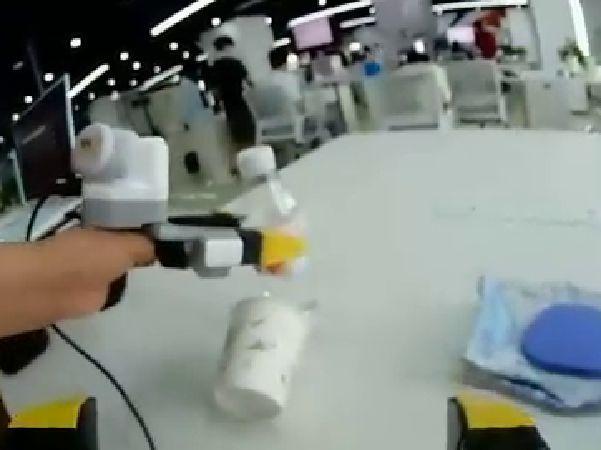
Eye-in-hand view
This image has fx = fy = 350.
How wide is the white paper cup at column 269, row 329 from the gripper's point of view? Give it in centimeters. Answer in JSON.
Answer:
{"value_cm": 5.4}
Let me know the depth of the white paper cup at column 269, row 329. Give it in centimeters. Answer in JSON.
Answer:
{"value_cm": 26.9}
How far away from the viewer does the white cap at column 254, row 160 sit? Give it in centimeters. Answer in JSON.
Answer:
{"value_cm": 29.7}
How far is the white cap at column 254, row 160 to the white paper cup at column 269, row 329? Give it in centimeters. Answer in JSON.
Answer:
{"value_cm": 14.2}
